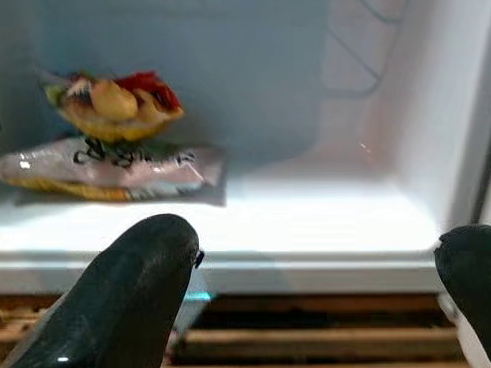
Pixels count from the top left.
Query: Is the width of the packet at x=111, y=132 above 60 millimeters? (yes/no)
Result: no
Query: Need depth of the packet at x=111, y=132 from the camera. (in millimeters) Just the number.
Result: 309
